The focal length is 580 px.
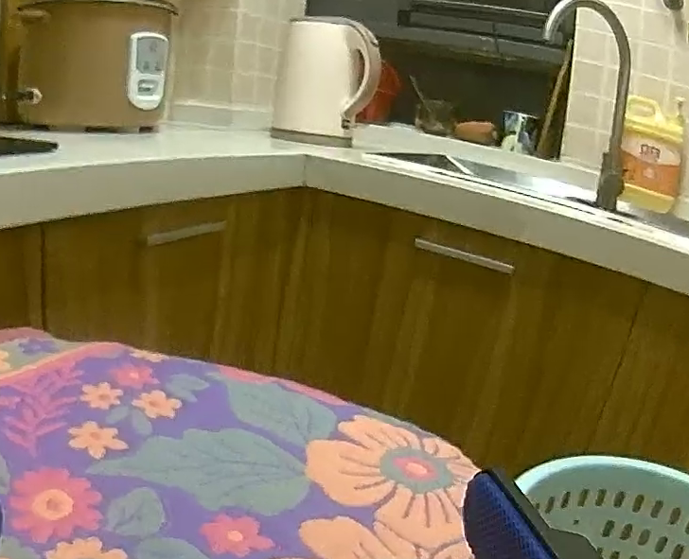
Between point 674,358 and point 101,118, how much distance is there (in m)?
0.885

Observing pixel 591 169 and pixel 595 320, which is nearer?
pixel 595 320

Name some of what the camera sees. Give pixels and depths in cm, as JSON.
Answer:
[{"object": "floral cloth", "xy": [140, 542], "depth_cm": 22.2}]

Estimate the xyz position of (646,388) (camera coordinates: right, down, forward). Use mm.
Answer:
(413, 135, 700)

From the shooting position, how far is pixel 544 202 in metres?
0.752

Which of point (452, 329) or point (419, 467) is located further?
point (452, 329)

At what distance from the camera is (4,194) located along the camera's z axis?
0.429 m

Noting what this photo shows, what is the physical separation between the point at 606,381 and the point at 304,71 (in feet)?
2.390

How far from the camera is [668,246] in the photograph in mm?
650

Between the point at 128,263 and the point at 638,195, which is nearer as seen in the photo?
the point at 128,263

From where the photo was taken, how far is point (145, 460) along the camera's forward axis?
0.275m

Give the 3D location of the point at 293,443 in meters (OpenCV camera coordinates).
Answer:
(-0.026, 0.090, 0.312)

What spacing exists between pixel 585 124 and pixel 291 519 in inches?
46.39

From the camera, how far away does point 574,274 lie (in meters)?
0.722

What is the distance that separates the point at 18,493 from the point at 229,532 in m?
0.103

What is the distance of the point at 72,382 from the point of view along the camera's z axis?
329 millimetres

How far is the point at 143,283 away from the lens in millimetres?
637

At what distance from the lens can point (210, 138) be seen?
888 mm
